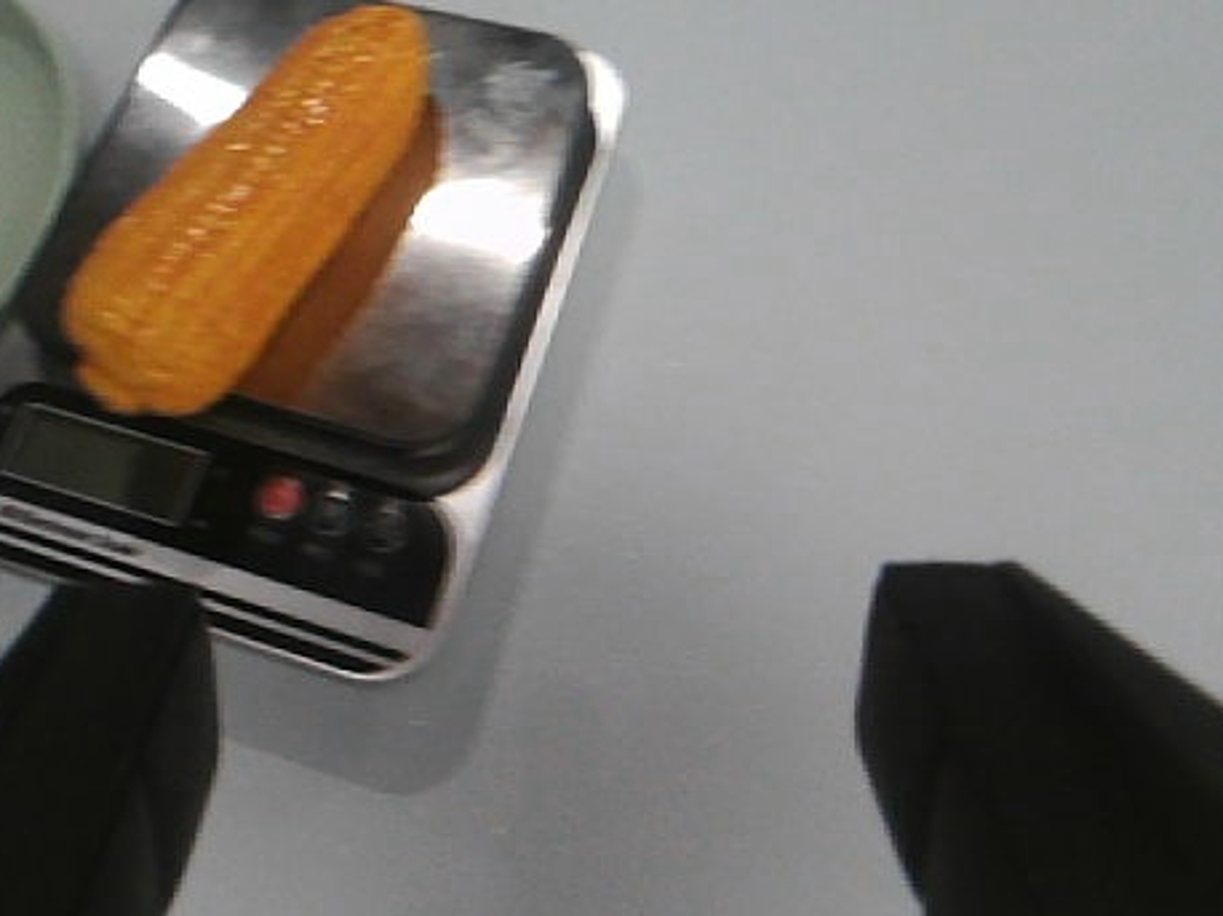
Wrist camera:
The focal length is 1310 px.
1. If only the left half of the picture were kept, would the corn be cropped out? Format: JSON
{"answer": "no"}
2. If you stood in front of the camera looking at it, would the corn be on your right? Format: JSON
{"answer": "yes"}
